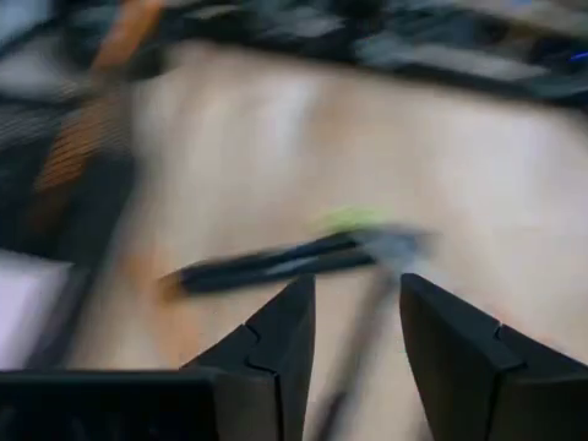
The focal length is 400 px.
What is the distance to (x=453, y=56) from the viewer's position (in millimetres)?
626

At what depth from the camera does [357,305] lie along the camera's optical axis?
242 millimetres

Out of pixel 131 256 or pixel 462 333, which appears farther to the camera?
pixel 131 256

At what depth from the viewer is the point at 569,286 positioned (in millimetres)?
290

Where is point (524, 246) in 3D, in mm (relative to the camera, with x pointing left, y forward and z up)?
(-193, 317, -22)

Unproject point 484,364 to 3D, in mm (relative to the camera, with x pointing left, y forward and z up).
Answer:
(-30, 59, -22)

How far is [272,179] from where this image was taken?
0.325 m

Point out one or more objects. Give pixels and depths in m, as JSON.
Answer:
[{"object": "blurred dark pen", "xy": [281, 260], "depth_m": 0.249}]

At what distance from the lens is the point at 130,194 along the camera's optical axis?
0.279m

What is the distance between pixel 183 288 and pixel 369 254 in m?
0.124

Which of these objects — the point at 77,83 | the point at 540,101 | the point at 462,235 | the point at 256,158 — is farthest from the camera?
the point at 540,101

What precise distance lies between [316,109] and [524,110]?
34.3 centimetres

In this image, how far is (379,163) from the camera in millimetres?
374

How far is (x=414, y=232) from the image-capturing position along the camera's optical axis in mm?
306

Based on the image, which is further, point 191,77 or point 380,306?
point 191,77

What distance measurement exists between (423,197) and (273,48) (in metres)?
0.316

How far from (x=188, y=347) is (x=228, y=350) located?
0.501ft

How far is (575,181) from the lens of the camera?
424 mm
